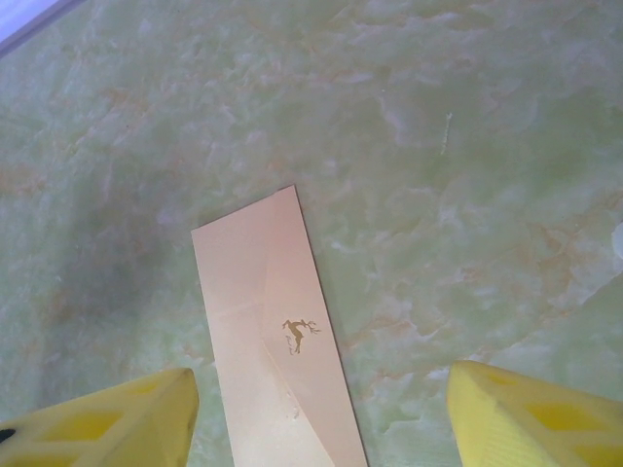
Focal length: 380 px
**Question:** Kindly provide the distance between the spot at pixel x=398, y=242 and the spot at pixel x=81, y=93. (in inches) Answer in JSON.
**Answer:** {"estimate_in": 16.8}

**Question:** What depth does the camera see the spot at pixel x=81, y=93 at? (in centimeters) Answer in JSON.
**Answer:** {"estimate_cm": 45.2}

